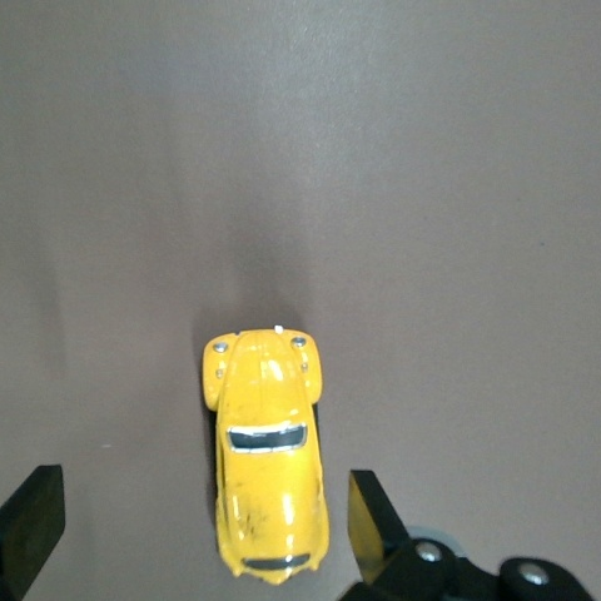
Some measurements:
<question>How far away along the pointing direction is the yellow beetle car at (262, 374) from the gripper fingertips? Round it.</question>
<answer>Approximately 2 centimetres.</answer>
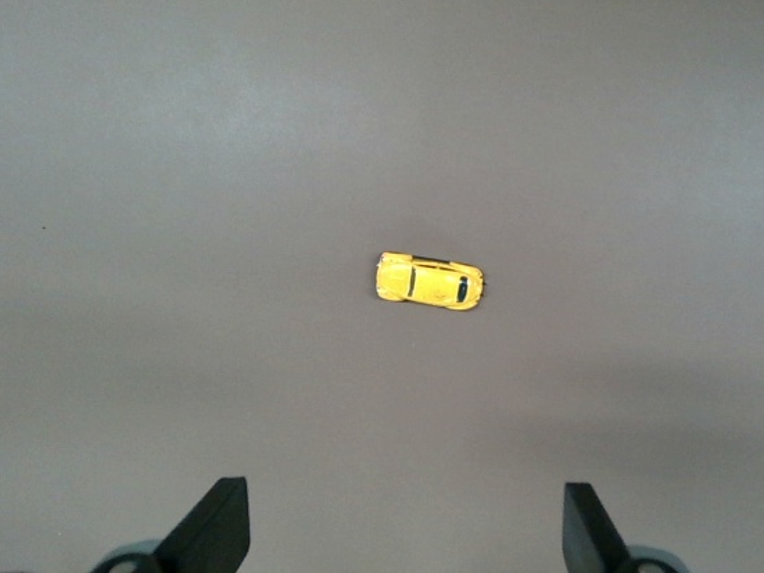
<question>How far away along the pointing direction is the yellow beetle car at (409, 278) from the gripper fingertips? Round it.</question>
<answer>Approximately 37 centimetres.</answer>
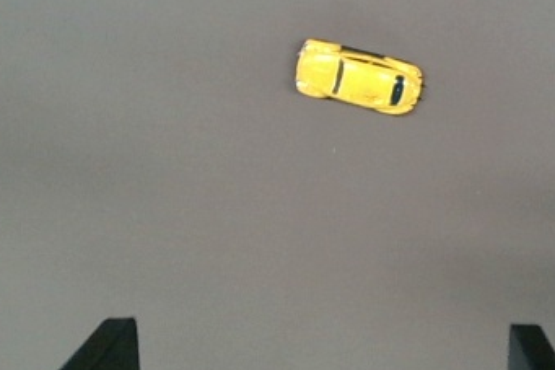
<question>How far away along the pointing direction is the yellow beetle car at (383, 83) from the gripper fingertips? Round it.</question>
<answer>Approximately 36 centimetres.</answer>
